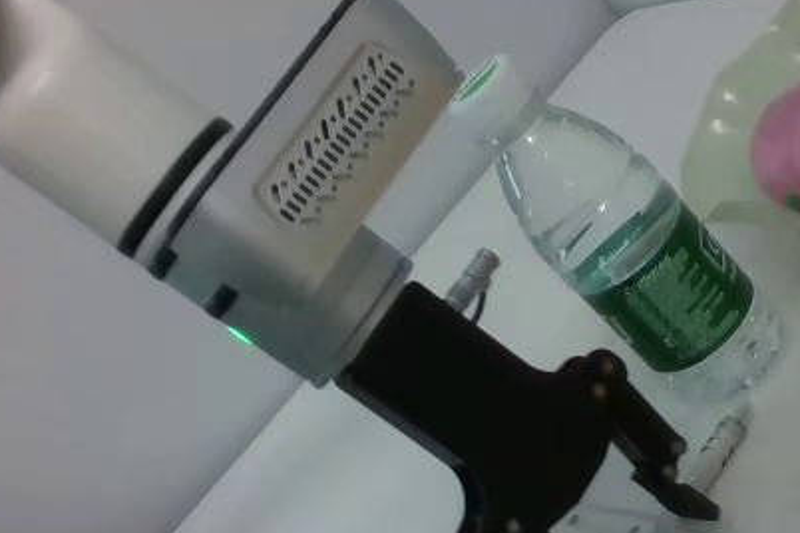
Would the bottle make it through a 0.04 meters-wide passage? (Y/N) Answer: N
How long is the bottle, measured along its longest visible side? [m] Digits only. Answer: 0.182
